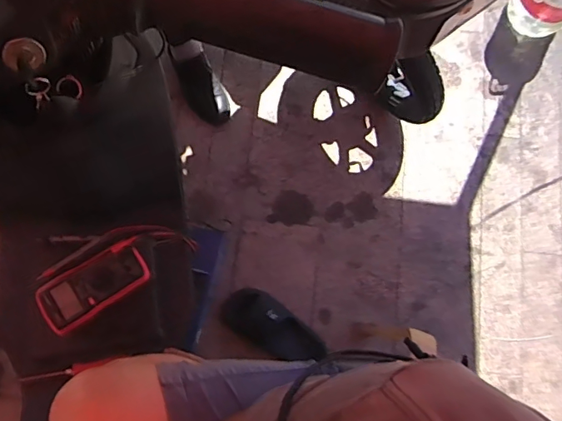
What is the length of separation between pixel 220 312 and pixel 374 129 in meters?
0.592

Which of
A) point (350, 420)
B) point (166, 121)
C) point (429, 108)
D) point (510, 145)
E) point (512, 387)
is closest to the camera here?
point (350, 420)

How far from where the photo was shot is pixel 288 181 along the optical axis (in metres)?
1.232

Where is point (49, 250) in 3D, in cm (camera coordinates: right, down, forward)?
(-42.7, 7.5, 87.6)

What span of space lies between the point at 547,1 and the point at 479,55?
0.184m

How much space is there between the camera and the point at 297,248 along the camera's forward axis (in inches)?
46.39

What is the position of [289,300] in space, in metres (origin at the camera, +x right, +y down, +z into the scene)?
(0.019, 0.215, 1.169)

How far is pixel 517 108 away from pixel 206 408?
1.168m

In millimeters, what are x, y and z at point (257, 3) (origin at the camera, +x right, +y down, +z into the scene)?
(-11, -92, 218)

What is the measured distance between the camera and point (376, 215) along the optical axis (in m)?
1.212

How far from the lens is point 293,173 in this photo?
4.064ft

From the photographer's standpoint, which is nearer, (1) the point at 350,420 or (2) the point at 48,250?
(1) the point at 350,420

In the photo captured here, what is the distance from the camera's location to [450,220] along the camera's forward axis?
122.4 cm

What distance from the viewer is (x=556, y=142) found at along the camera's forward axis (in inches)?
50.33

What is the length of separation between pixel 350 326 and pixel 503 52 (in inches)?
32.39

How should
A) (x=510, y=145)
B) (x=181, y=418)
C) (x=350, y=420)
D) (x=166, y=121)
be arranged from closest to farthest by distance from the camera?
1. (x=350, y=420)
2. (x=181, y=418)
3. (x=166, y=121)
4. (x=510, y=145)

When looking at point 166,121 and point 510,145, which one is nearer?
point 166,121

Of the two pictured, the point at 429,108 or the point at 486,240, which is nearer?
the point at 429,108

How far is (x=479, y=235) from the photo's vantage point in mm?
1222

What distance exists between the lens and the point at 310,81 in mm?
1251

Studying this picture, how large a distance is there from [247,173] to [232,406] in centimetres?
78.6

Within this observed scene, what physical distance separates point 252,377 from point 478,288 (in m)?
0.827

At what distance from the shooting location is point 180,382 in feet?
1.596
